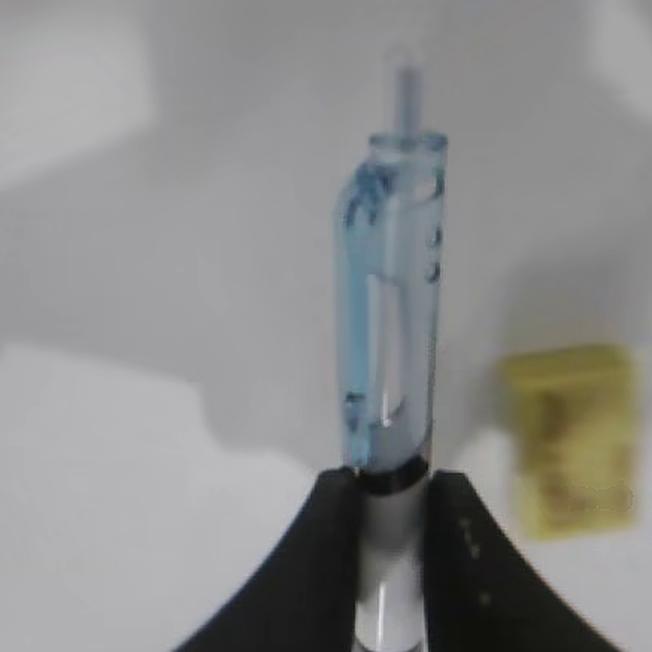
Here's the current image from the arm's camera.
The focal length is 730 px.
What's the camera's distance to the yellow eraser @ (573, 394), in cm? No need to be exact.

About 13 cm.

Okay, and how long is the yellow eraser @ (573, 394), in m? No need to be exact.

About 0.03 m.

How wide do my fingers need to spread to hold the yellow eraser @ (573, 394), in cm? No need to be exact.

About 2 cm.

